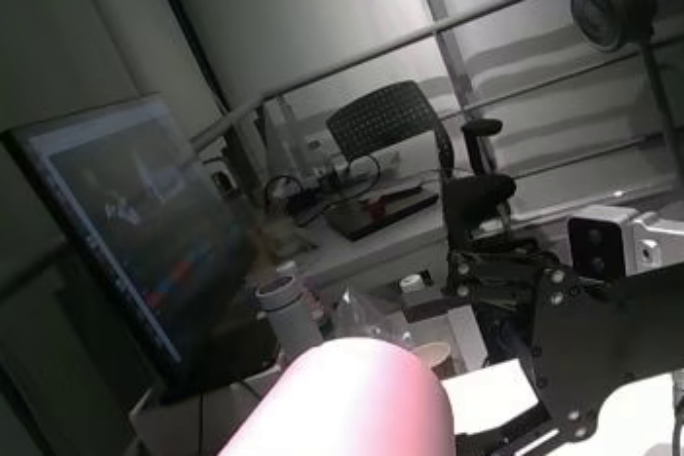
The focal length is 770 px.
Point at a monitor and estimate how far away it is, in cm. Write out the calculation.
Location: (151, 225)
Opposite edges: (78, 114), (251, 371)
Span in the image = √((251 - 78)² + (371 - 114)²) = 310 px
Real span ≈ 46.8 cm
Depth = focal length × real span / span in the image = 770 × 46.8 / 310 = 116.2 cm
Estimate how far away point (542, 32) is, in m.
3.084
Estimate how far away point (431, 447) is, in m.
0.172
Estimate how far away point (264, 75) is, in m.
3.331
